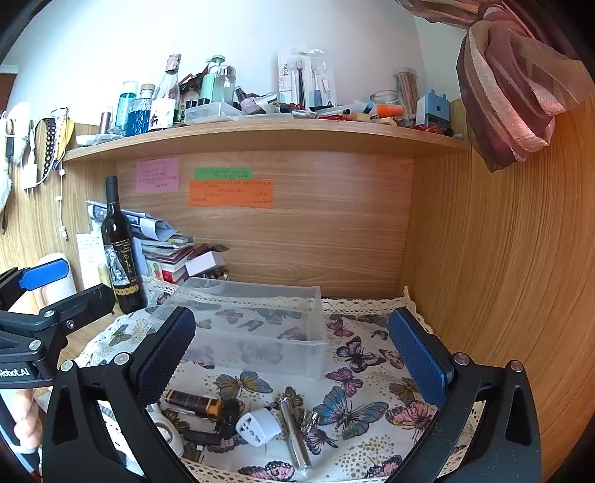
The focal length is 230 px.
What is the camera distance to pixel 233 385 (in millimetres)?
264

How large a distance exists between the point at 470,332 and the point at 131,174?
2.615 feet

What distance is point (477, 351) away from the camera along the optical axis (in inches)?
8.05

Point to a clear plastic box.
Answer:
(245, 327)

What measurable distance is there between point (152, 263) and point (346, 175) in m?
0.461

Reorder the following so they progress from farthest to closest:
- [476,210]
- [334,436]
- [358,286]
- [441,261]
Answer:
1. [358,286]
2. [441,261]
3. [476,210]
4. [334,436]

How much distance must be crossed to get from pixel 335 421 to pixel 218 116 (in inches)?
15.72

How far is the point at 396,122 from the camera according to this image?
25.9 centimetres

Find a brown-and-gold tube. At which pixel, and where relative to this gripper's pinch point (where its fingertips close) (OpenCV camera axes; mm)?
(195, 403), offset (-118, 154, 84)

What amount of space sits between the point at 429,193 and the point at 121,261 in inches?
24.24

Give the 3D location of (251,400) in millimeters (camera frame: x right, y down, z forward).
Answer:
(-53, 199, 245)

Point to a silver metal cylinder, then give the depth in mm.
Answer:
[296, 433], 192 mm

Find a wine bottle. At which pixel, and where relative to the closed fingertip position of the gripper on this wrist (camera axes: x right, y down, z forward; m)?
(121, 249), offset (-0.332, -0.031, 0.227)

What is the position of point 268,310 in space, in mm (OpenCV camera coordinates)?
(-49, 131, 457)

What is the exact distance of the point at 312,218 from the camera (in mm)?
503

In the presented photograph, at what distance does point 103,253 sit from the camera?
1.325ft

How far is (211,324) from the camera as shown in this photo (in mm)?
397

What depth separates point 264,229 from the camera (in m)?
0.518

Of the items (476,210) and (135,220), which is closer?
(476,210)

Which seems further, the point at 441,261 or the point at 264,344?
the point at 441,261

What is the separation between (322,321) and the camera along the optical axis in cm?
31.5

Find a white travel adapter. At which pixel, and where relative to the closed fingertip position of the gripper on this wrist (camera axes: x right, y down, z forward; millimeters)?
(259, 427), offset (-34, 146, 48)
